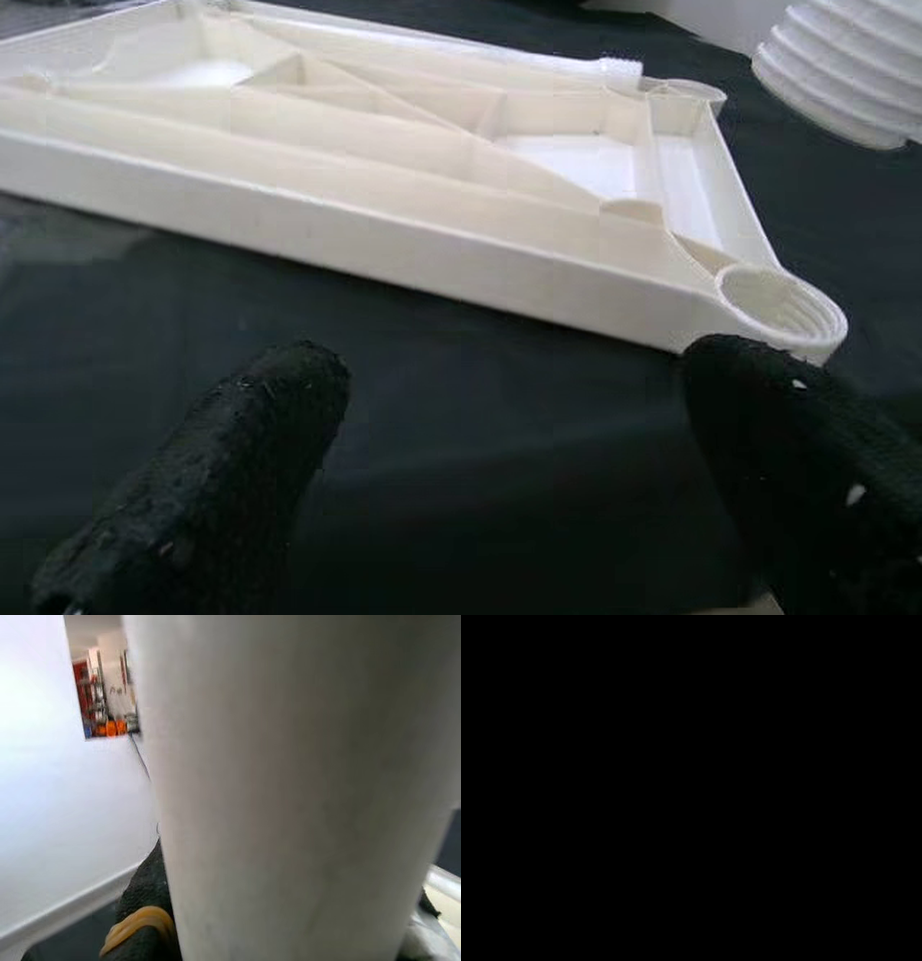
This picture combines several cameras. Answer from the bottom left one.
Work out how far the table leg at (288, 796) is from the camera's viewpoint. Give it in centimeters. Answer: 4.7 centimeters.
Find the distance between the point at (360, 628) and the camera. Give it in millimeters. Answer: 39 millimeters.
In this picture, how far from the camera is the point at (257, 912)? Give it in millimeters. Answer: 56 millimeters.
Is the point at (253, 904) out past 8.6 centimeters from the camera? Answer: Nope.
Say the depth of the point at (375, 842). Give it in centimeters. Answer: 4.9 centimeters.
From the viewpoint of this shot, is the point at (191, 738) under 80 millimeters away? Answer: Yep.
